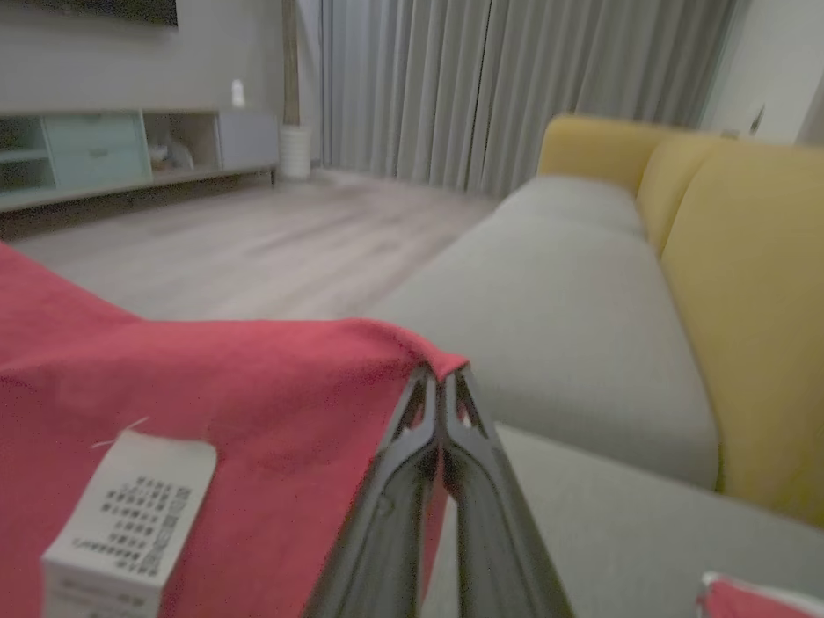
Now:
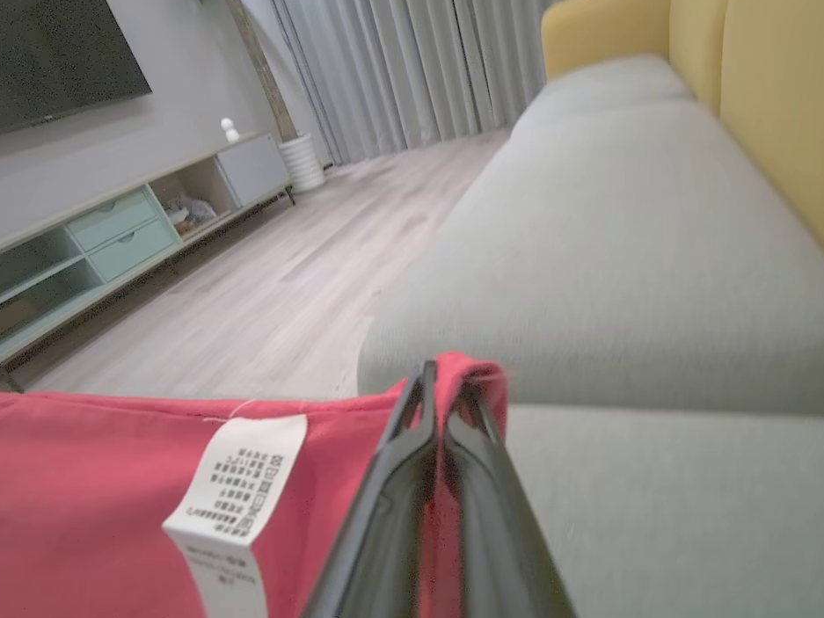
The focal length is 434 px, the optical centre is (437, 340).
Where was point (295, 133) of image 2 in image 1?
[298, 122]
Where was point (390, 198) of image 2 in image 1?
[369, 216]
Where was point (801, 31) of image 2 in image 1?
[733, 224]
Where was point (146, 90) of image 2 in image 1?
[171, 23]
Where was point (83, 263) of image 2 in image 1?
[45, 161]
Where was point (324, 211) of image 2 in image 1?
[300, 203]
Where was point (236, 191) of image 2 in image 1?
[224, 152]
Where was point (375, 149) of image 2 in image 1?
[366, 167]
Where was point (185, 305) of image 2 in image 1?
[134, 240]
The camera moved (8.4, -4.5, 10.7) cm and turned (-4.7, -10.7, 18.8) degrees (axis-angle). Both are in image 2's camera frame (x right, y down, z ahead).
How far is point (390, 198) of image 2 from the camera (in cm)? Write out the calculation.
In image 1: (369, 216)
Lens distortion: small
Without the rotation = (369, 216) rotated by (4.7, 10.7, -18.8) degrees = (406, 196)
Shift in x = 406 − 390 = 16 px
Pixels from centre = 406 − 437 = -31 px
Depth = (focal length × move right − pixels from centre × move ahead) ÷ shift = (434 × 8.4 − (-31) × 10.7) ÷ 16 = (3645.6 − (-331.7)) ÷ 16 = 3977.3 ÷ 16 = 248.6 cm
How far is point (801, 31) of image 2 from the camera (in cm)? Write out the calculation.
In image 1: (733, 224)
Lens distortion: too large to triangulate
Estimated depth ≈ 56.9 cm
